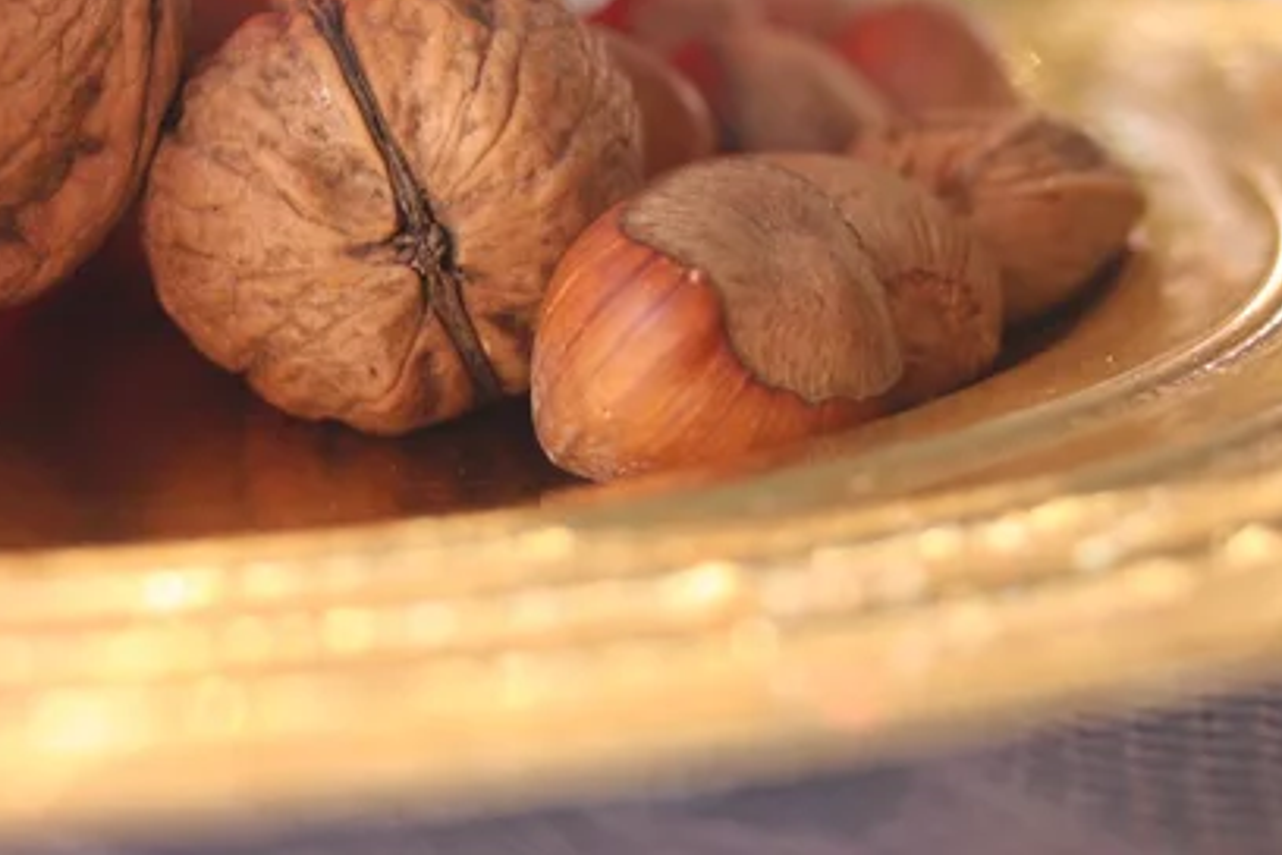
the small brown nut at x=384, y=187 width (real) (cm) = 3.3
